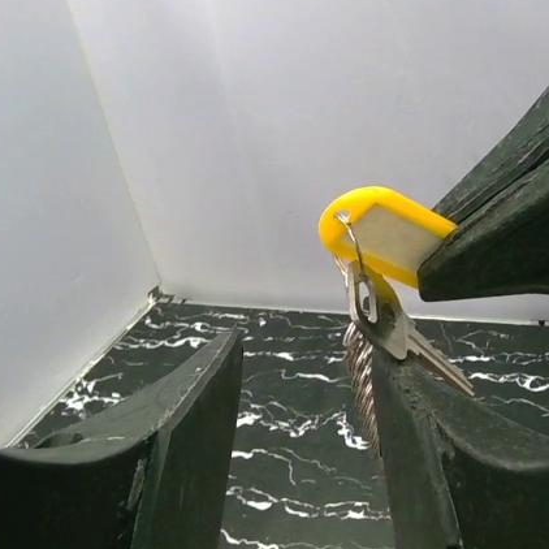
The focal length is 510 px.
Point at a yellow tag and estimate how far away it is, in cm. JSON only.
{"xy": [396, 230], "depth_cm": 12.2}
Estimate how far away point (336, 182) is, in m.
0.729
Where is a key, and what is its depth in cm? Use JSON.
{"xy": [376, 311], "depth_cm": 12.6}
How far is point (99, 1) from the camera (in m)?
0.706
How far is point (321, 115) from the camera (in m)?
0.681
